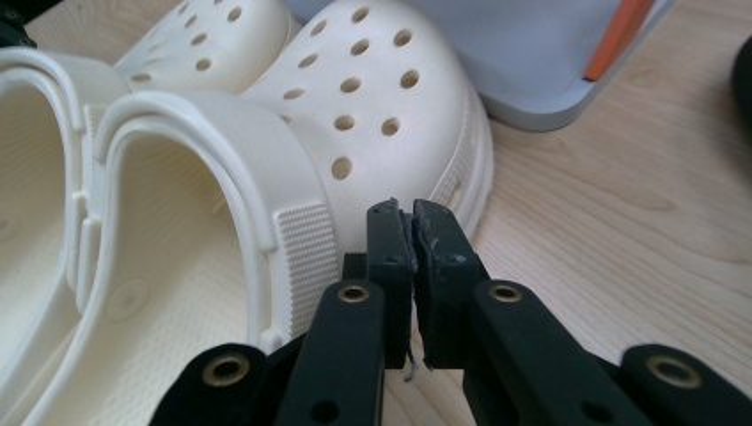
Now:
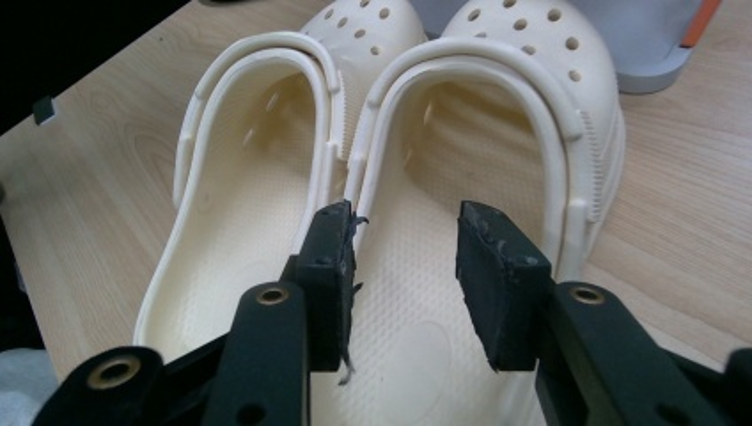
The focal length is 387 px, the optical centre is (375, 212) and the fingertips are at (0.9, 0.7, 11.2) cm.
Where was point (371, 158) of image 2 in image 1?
[104, 222]
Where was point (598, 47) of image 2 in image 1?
[447, 83]
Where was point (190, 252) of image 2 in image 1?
out of view
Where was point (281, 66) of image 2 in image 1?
[34, 91]
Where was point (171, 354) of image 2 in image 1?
out of view
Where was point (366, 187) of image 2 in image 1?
[102, 256]
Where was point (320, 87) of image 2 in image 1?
[65, 125]
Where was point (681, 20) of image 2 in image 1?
[597, 42]
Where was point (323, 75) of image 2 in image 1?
[68, 110]
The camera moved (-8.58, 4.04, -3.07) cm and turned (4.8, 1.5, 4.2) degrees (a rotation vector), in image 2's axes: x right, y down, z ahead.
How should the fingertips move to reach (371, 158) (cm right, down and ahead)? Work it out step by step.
In image 1: (104, 222)
Lens distortion: small
Corrected for the turn = (104, 222) rotated by (-4.8, -1.5, -4.2) degrees = (89, 276)
Shift in x = 89 - 371 = -282 px
Pixels from centre = 89 - 375 = -286 px
Depth = (focal length * move right - pixels from centre * move ahead) / shift = (387 * (-8.58) - (-286) * (-3.07)) / (-282) = (-3320.46 - 878.02) / (-282) = -4198.48 / (-282) = 14.9 cm
Right of the camera = (x - centre x) * depth / focal length = (371 - 375) * 14.9 / 387 = -0.2 cm
Down from the camera = (y - centre y) * depth / focal length = (158 - 212) * 14.9 / 387 = -2.1 cm
From the fingertips = (right, down, depth) - fingertips = (-0.2, -2.1, 14.9) - (0.9, 0.7, 11.2) = (-1.1, -2.8, 3.7) cm
Is that point where the fingertips would close? no
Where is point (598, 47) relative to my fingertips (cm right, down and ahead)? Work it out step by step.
In image 1: (447, 83)
Lens distortion: small
Corrected for the turn = (447, 83) rotated by (-4.8, -1.5, -4.2) degrees = (427, 114)
Shift in x = 427 - 598 = -171 px
Pixels from centre = 427 - 375 = 52 px
Depth = (focal length * move right - pixels from centre * move ahead) / shift = (387 * (-8.58) - 52 * (-3.07)) / (-171) = (-3320.46 - (-159.64)) / (-171) = -3160.82 / (-171) = 18.5 cm
Right of the camera ≈ 10.8 cm
Down from the camera ≈ -8.0 cm
From the fingertips = (right, down, depth) - fingertips = (10.8, -8.0, 18.5) - (0.9, 0.7, 11.2) = (9.9, -8.7, 7.3) cm
Is that point where the fingertips would close? no
